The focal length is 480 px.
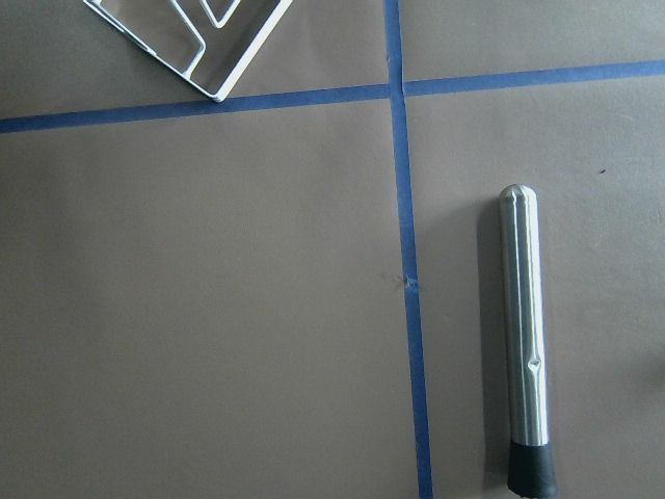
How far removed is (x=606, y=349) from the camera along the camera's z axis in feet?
1.113

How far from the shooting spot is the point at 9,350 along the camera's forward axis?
0.350m

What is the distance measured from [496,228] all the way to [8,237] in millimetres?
346

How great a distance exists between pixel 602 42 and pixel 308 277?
0.845 feet

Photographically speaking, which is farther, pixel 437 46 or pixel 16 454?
pixel 16 454

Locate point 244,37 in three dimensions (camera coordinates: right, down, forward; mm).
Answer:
(-61, -147, 332)

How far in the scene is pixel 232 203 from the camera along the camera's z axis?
0.340 meters

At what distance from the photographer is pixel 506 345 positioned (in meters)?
0.334

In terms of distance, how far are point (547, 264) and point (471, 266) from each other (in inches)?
2.07

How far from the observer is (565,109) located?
331 mm

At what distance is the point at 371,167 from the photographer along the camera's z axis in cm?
33.6

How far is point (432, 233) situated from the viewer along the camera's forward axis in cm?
33.8

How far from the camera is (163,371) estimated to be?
1.143 ft

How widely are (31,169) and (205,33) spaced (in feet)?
0.512

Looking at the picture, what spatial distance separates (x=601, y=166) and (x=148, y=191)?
31.6 cm

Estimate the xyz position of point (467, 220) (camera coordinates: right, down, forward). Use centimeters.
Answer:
(9.3, -2.2, 33.7)

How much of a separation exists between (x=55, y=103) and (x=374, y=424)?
320 mm

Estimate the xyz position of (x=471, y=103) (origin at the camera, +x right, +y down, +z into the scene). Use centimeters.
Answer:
(9.5, -10.2, 33.2)

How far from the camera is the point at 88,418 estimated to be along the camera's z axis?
351 mm

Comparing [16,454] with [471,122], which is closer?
[471,122]

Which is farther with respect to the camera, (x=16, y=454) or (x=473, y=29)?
(x=16, y=454)
